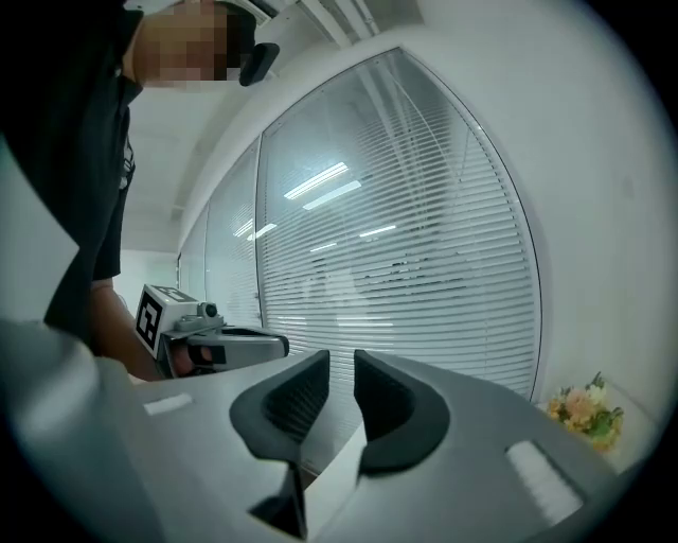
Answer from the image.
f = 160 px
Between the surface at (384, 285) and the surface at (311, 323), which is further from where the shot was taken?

the surface at (311, 323)

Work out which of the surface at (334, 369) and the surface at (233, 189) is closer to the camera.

the surface at (334, 369)

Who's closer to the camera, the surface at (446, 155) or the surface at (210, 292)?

the surface at (446, 155)

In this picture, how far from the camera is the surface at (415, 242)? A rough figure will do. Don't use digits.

forty-six centimetres

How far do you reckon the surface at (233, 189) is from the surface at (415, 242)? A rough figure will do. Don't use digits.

one hundred forty-four centimetres

